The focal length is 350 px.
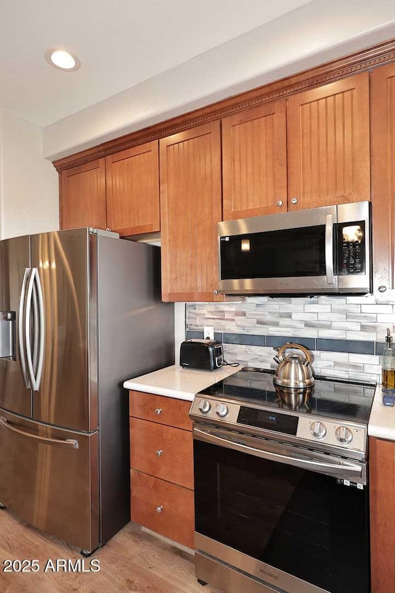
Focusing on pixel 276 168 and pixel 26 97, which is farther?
pixel 26 97

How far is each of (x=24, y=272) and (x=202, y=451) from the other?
4.83ft

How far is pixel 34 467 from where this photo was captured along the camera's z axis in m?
2.09

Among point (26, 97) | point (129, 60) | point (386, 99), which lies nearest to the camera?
point (386, 99)

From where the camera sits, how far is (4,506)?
2.34 m

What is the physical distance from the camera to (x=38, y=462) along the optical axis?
81.5 inches

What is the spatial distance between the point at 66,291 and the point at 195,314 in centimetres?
92

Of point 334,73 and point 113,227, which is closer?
point 334,73

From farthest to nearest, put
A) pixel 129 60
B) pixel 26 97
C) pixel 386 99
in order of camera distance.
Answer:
pixel 26 97 > pixel 129 60 > pixel 386 99

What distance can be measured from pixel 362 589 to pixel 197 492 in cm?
76

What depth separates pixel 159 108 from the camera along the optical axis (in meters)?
2.11

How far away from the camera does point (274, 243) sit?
5.91ft

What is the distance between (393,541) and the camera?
1.31 m

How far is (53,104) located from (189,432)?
2.33 meters

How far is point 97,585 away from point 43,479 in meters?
0.64

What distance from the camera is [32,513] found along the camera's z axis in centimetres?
211

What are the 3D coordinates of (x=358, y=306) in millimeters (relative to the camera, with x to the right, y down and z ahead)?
(877, 52, 1910)

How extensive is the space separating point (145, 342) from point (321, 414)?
3.96 ft

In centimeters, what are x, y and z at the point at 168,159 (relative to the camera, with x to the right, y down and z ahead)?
(-18, -86, 220)

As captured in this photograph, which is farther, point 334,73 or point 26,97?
point 26,97

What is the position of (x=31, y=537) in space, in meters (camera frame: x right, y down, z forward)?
(-0.99, 1.43, 2.07)

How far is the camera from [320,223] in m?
1.66

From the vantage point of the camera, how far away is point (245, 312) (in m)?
2.29
